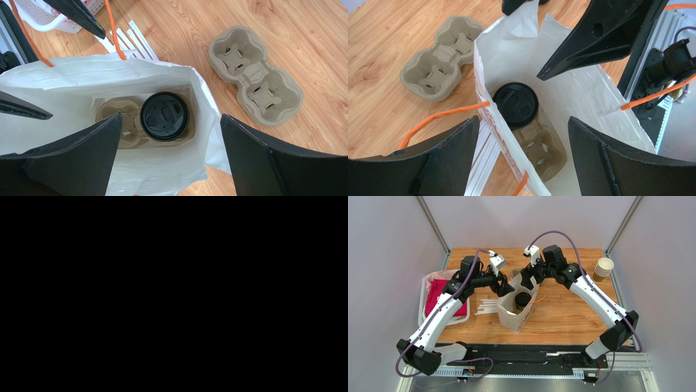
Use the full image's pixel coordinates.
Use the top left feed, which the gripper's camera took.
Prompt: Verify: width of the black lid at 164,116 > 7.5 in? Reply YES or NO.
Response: NO.

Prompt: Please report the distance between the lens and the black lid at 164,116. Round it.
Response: Relative to the camera, the black lid at 164,116 sits at a depth of 30 cm.

